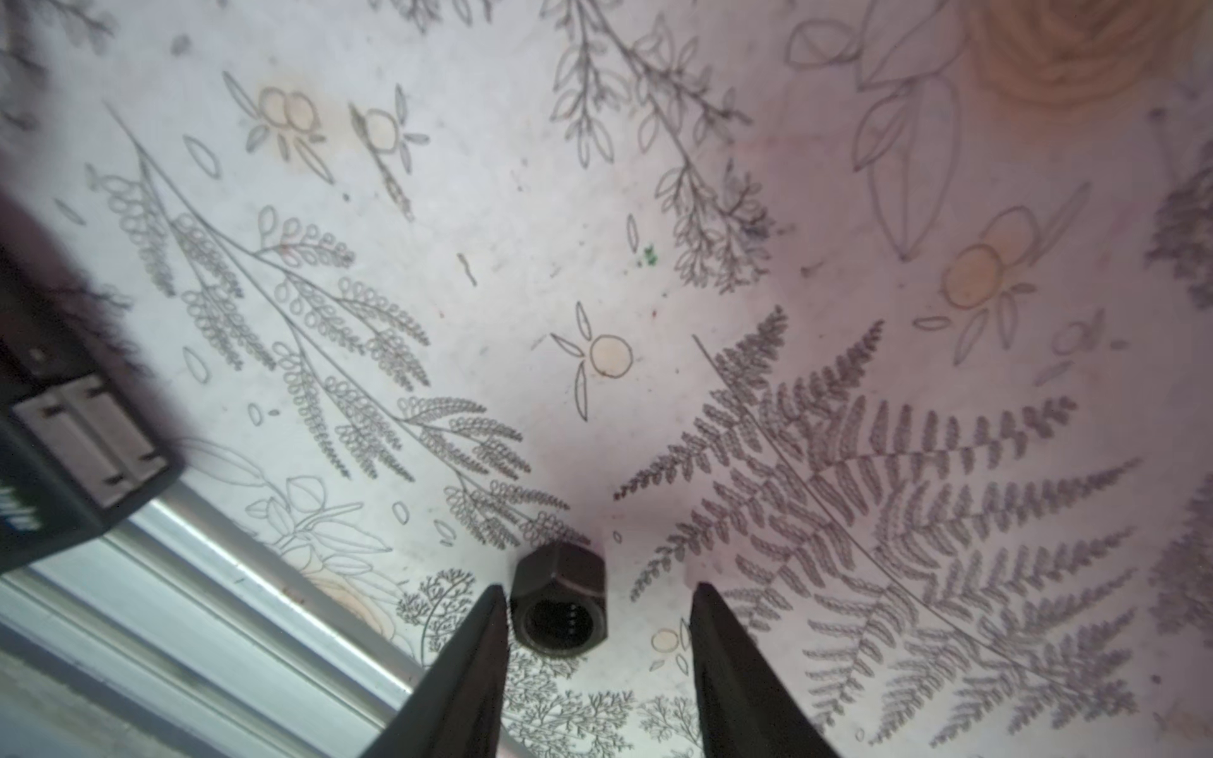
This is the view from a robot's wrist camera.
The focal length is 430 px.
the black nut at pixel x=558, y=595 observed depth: 8.8 centimeters
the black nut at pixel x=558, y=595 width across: 2.0 centimeters
